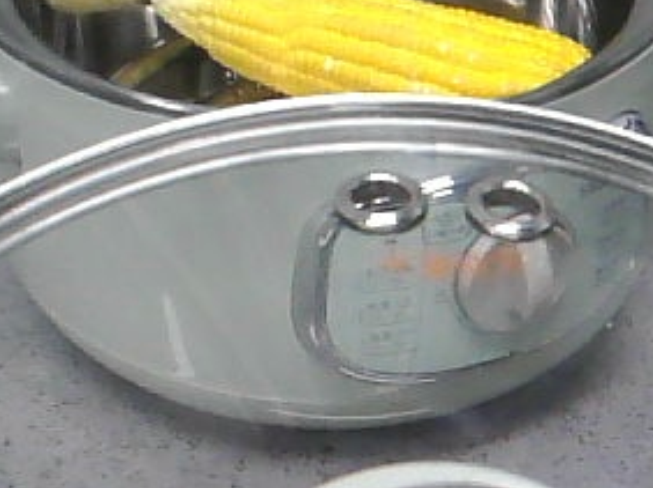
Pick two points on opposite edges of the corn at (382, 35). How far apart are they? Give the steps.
Physical size ≈ 15.4 cm
Edge pixels: (181, 33), (565, 38)
Size in pixels = √((565 - 181)² + (38 - 33)²) = 384 px
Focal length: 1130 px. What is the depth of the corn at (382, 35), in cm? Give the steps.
Distance = focal length × physical size / size in pixels = 1130 × 15.4 / 384 = 45.3 cm
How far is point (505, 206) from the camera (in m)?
0.32
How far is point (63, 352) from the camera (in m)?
0.42
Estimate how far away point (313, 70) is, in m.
0.43
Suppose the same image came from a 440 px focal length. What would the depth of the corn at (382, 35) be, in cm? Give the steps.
Distance = focal length × physical size / size in pixels = 440 × 15.4 / 384 = 17.6 cm
